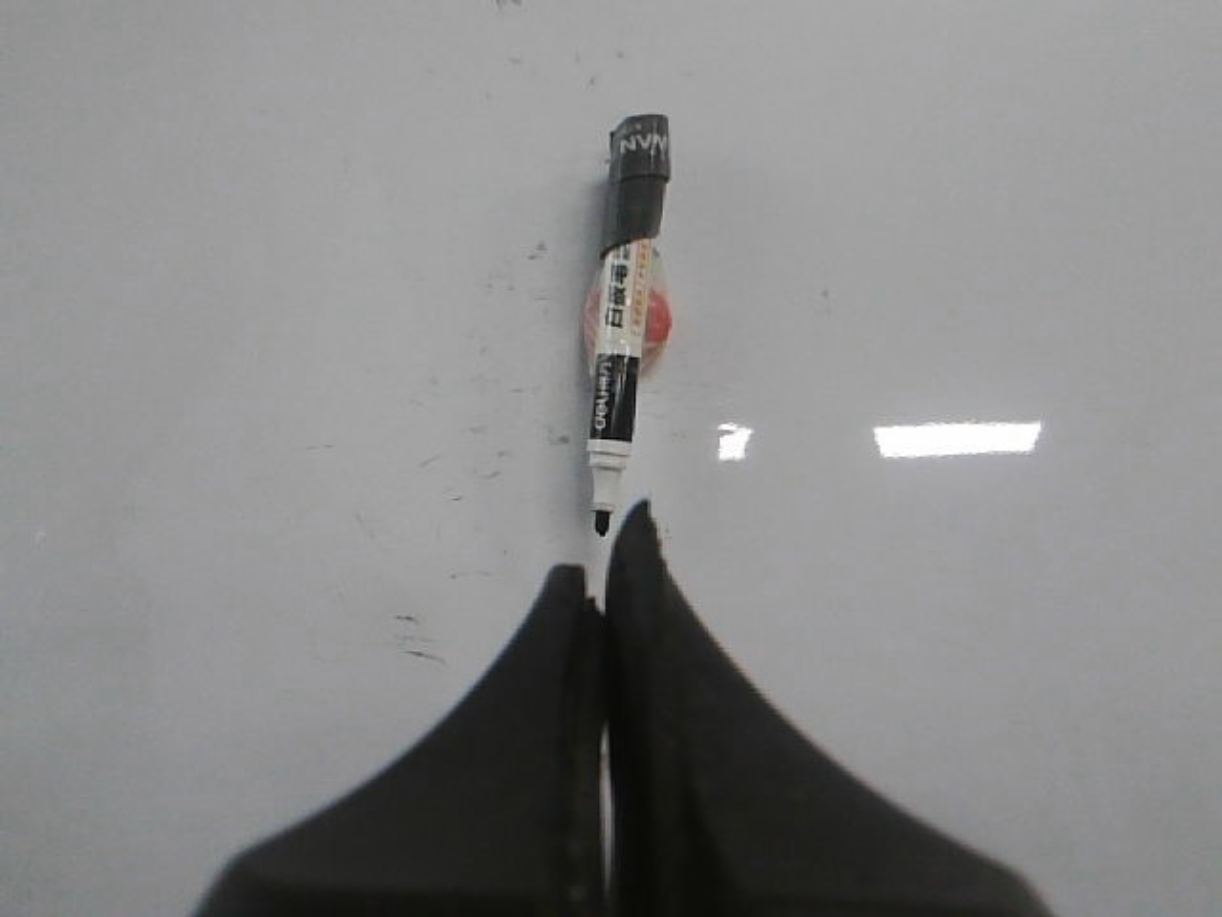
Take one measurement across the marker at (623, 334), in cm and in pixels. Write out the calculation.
Actual span ≈ 13.8 cm
Opposite edges: (605, 532), (644, 116)
Apparent span = √((644 - 605)² + (532 - 116)²) = 418 px
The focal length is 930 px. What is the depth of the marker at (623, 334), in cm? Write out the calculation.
Distance from the camera = focal length × actual span / apparent span = 930 × 13.8 / 418 = 30.7 cm
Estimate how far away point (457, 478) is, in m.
0.328
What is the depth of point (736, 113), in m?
0.337
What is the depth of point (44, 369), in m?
0.338
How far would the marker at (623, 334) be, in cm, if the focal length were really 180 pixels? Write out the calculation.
Distance from the camera = focal length × actual span / apparent span = 180 × 13.8 / 418 = 5.9 cm
